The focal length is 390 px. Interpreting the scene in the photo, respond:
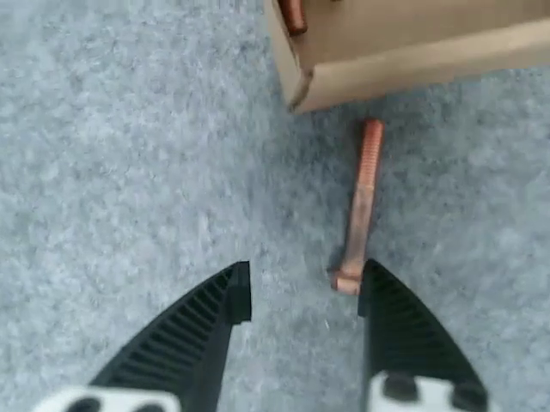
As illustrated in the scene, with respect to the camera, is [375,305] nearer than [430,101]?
Yes

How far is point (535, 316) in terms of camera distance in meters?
0.186

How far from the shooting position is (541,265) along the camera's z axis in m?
0.183

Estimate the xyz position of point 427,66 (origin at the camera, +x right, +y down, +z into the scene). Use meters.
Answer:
(0.041, -0.037, 0.103)

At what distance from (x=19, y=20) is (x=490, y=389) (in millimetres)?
273

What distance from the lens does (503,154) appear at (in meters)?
0.174

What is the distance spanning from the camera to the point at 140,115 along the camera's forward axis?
6.57 inches

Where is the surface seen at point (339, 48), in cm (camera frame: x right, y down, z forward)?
(2.8, -6.6, 16.4)

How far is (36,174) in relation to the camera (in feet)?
0.552

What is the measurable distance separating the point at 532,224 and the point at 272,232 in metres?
0.120

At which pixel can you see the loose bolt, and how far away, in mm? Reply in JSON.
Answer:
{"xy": [363, 201], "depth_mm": 167}

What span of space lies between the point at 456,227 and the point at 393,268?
34mm

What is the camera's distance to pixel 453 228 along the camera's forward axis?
0.585 ft

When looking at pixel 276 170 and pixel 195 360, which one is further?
pixel 276 170

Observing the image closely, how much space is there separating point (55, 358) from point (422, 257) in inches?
6.95

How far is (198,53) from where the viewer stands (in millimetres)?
165

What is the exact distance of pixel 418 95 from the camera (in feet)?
0.557
